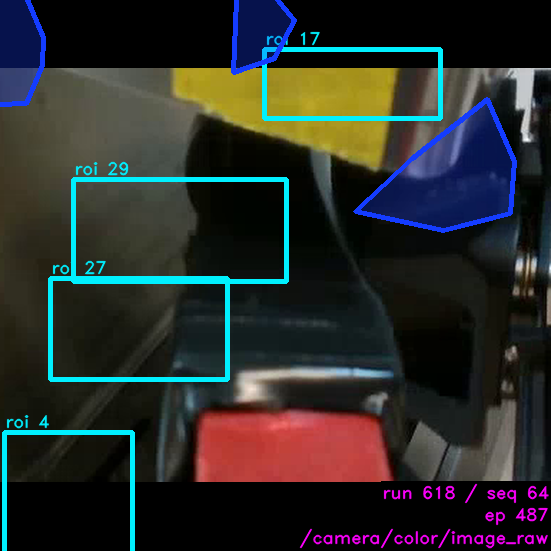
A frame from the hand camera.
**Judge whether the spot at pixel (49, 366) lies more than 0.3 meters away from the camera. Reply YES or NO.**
NO

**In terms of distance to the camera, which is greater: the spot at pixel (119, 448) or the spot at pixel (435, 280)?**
the spot at pixel (119, 448)

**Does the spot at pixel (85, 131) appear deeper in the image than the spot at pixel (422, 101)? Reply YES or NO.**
YES

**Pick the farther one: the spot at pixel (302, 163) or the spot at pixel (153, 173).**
the spot at pixel (153, 173)

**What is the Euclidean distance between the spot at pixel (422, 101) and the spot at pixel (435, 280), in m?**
0.112 meters

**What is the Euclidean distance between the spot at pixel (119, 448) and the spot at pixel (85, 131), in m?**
0.104 meters

